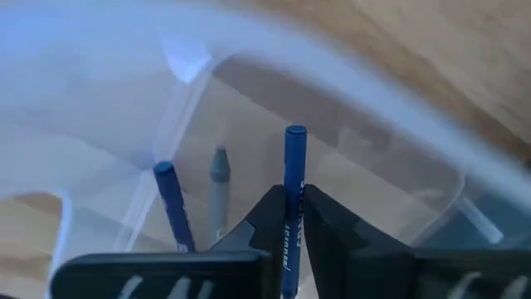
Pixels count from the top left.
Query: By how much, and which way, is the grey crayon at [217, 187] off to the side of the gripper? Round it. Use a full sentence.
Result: The lateral move that lines the hand up with the grey crayon at [217, 187] is 3 cm to the left.
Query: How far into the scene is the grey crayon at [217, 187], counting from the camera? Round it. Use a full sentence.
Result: The camera sees the grey crayon at [217, 187] at a depth of 12 cm.
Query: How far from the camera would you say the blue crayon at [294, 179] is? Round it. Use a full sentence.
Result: From where the picture was taken, the blue crayon at [294, 179] is about 9 cm away.
